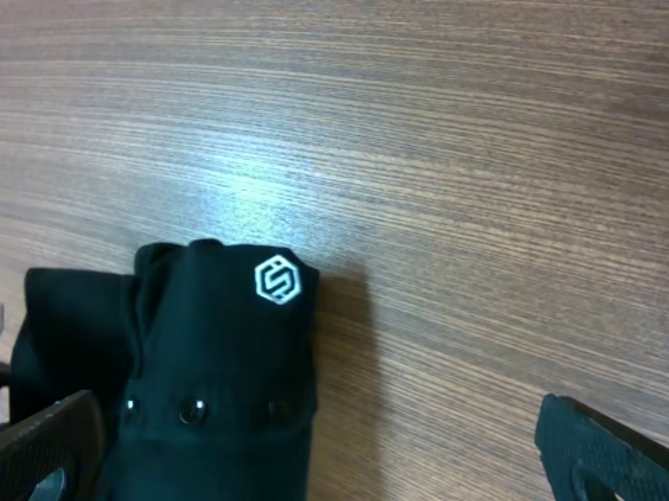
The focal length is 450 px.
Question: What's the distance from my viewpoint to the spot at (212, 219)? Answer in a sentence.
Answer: The scene depth at the spot at (212, 219) is 292 mm.

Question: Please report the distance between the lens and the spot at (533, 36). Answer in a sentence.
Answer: The range from the camera to the spot at (533, 36) is 219 mm.

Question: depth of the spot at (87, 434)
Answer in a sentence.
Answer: Measured from the camera, the spot at (87, 434) is 87 mm away.

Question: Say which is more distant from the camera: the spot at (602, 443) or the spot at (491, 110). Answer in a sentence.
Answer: Out of the spot at (602, 443) and the spot at (491, 110), the one further from the camera is the spot at (491, 110).

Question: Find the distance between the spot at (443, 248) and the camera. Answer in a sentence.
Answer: The z-distance from the camera to the spot at (443, 248) is 230 mm.

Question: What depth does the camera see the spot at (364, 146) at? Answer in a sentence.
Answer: The distance between the lens and the spot at (364, 146) is 252 mm.

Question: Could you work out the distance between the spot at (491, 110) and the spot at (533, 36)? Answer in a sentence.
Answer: The direct distance between the spot at (491, 110) and the spot at (533, 36) works out to 40 mm.

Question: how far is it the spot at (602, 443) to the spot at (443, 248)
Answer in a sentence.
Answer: The direct distance between the spot at (602, 443) and the spot at (443, 248) works out to 159 mm.

